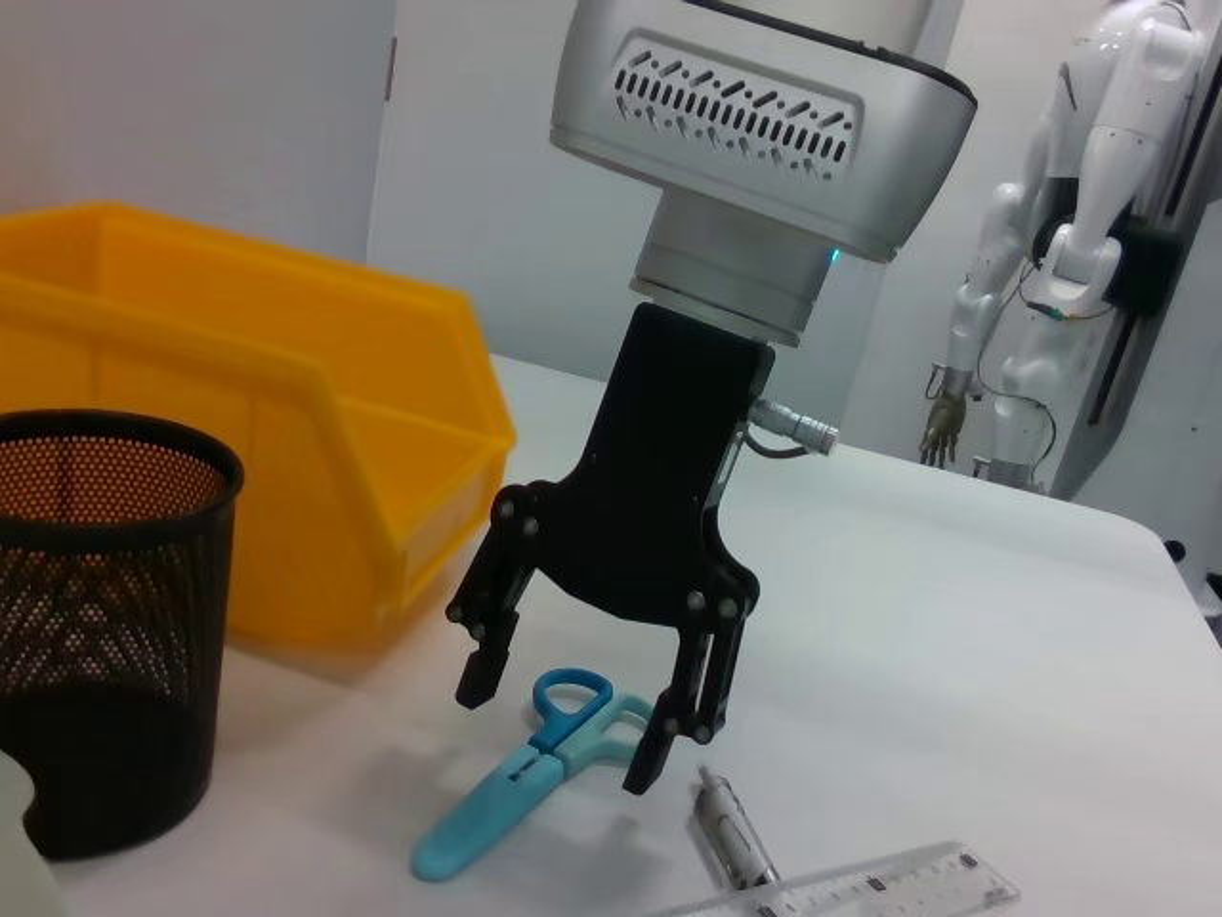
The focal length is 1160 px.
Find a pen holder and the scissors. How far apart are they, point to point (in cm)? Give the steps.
Pen holder: pixel (102, 612), depth: about 30.2 cm
Scissors: pixel (512, 780), depth: about 38.6 cm
Difference in the image plane: about 12.0 cm
Depth difference = 38.6 - 30.2 = 8.4 cm
Distance = sqrt(difference in the image plane^2 + depth difference^2) = sqrt(12.0^2 + 8.4^2) = 14.6 cm
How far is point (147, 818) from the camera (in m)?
0.334
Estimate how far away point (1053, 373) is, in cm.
179.6
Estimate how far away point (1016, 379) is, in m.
1.812
